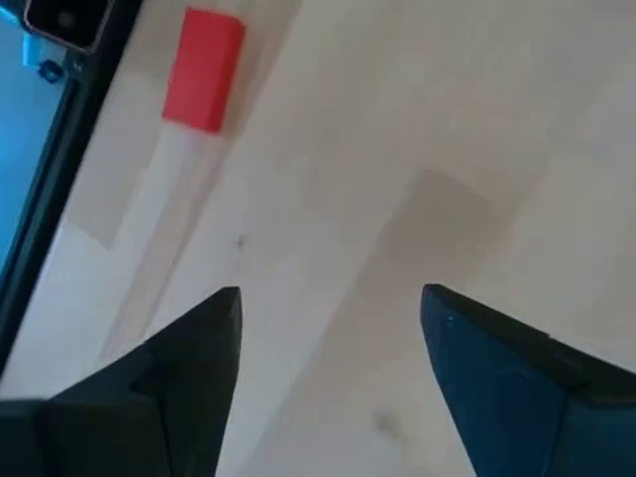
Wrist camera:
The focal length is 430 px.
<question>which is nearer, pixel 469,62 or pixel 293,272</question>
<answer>Pixel 469,62.</answer>
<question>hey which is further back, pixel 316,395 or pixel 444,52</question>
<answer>Pixel 316,395.</answer>
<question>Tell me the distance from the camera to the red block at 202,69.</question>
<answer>23.4cm.</answer>
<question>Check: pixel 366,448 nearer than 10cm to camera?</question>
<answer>No.</answer>
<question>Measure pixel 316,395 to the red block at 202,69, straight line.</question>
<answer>19.3cm.</answer>
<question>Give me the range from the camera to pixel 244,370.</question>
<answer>25.6cm.</answer>
